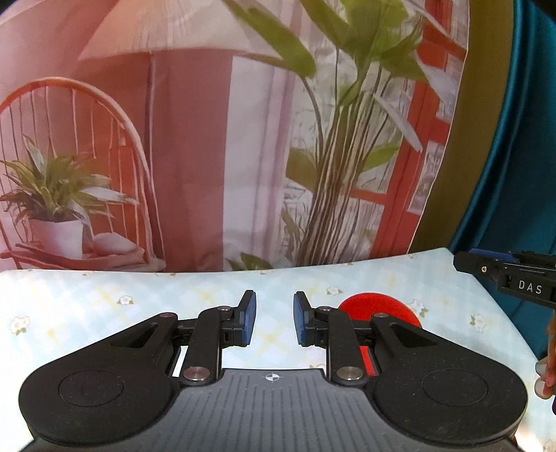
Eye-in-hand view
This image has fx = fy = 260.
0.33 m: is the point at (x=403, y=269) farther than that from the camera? Yes.
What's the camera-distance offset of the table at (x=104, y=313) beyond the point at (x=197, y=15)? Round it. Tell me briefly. In this image, the table at (x=104, y=313) is behind the point at (x=197, y=15) by roughly 0.06 m.
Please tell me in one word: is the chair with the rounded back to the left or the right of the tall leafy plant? Left
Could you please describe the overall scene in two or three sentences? A black two-jawed gripper reaches over a white surface with a small floral pattern, where a red object sits partly hidden behind the right jaw. Behind it are leafy plants, a reddish chair with a spindled back, and a teal curtain, all in front of a pinkish-red background. At the right edge, part of a hand is visible beside another black device.
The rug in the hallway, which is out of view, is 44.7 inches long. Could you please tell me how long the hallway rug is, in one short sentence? The hallway rug is 44.7 inches long.
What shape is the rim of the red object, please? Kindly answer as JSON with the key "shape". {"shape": "round"}
